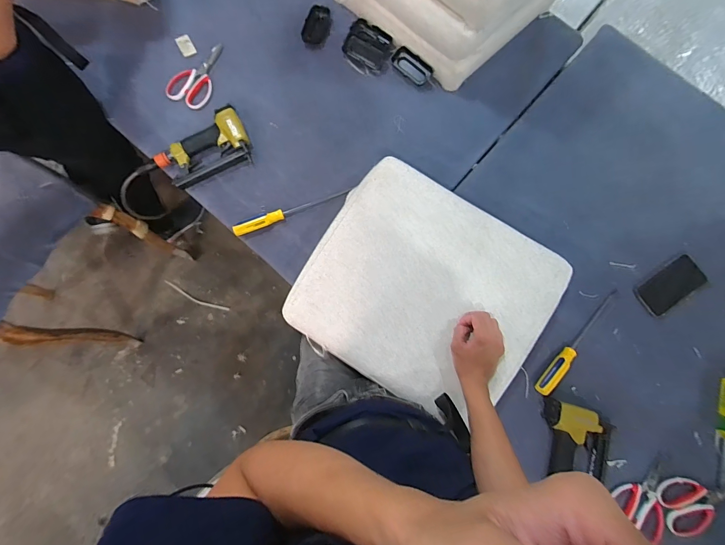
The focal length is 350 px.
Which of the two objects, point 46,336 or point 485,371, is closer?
point 485,371

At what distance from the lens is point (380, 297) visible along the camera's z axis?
0.699 meters

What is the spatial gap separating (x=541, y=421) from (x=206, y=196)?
0.898 meters

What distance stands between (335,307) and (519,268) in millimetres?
382

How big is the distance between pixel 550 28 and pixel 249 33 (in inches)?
32.73

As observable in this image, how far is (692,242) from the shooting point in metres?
0.821

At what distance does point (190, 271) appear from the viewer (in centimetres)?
167.8

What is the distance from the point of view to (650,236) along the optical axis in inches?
32.29

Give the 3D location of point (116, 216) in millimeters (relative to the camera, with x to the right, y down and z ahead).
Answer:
(-781, -179, 1108)

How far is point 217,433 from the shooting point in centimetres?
151.8

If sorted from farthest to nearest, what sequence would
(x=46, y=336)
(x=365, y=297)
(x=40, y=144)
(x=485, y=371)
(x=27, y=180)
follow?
(x=46, y=336) > (x=27, y=180) > (x=40, y=144) > (x=365, y=297) > (x=485, y=371)

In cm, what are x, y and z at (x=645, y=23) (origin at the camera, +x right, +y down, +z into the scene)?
(97.2, -85.6, 118.3)

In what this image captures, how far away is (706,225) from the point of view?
85.6 centimetres

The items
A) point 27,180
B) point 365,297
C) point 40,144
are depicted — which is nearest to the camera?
point 365,297

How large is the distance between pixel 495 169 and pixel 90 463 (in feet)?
6.243

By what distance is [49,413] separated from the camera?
1.563 m

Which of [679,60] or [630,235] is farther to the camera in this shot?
[679,60]

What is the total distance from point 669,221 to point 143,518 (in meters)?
1.115

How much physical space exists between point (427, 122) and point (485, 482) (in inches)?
31.10

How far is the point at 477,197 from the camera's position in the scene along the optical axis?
85.2 cm

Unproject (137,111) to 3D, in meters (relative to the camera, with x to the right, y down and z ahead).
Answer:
(-0.573, -0.409, 0.886)

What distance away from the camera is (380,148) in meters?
0.889

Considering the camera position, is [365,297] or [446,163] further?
[446,163]
